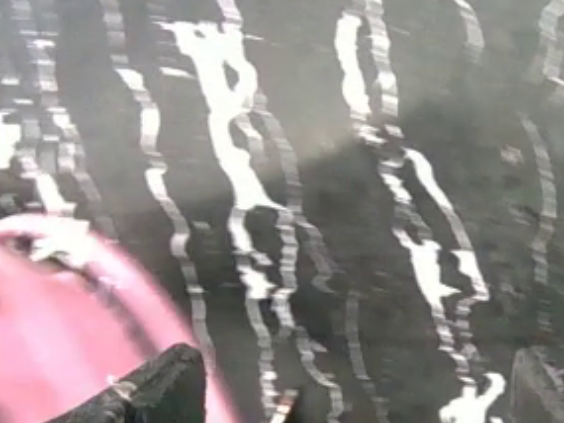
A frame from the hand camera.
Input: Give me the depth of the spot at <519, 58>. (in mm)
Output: 204
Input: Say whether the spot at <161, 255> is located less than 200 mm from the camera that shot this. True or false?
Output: false
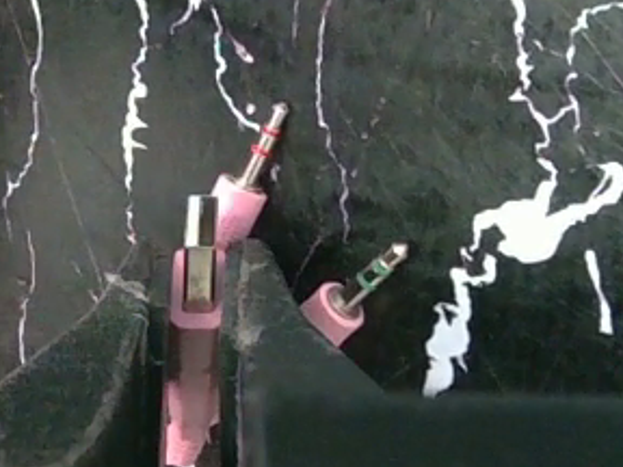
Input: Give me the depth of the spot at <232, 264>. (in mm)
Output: 142
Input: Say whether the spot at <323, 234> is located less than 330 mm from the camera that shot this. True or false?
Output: true
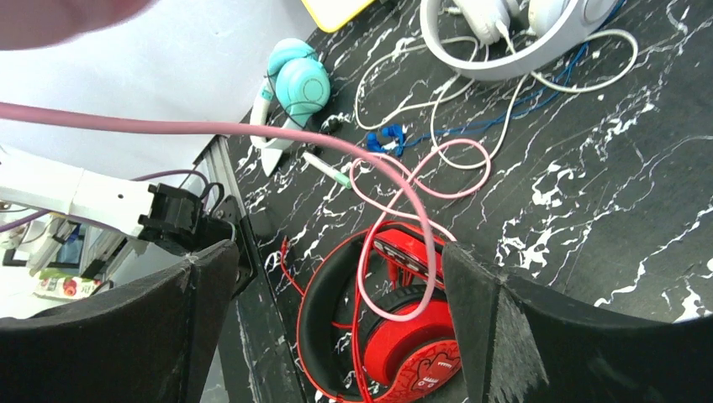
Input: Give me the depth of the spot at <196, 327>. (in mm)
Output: 110
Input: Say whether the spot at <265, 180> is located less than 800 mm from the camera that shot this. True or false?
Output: true
